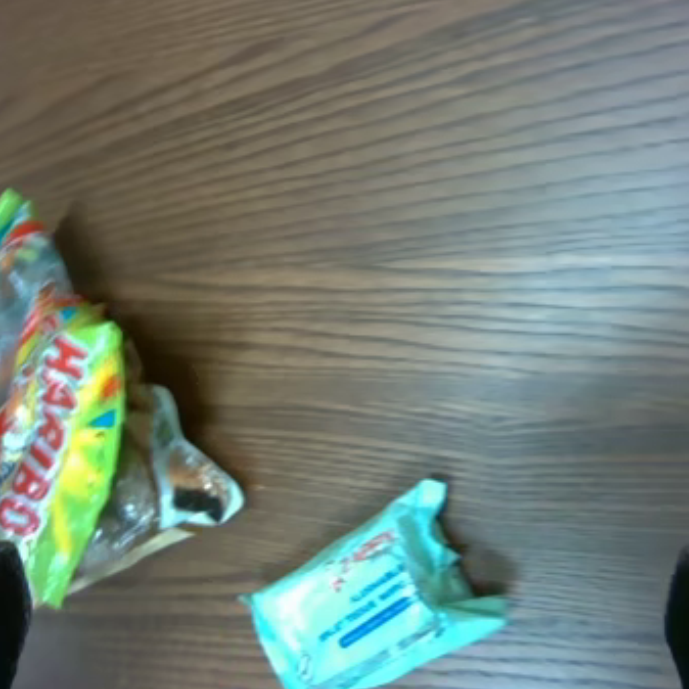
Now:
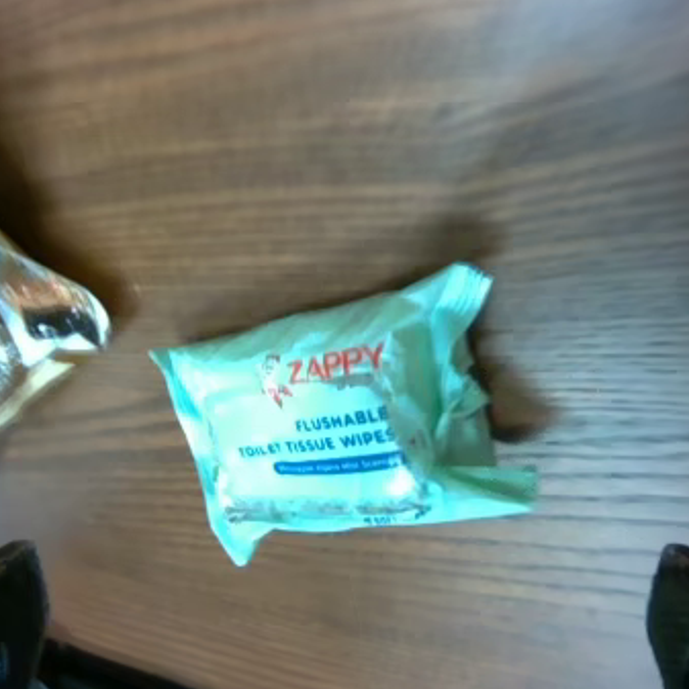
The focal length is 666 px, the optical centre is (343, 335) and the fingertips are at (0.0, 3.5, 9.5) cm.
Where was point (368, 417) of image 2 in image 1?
[393, 573]
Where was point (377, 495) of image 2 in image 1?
[408, 629]
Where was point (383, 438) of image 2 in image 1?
[404, 584]
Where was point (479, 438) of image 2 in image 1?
[462, 592]
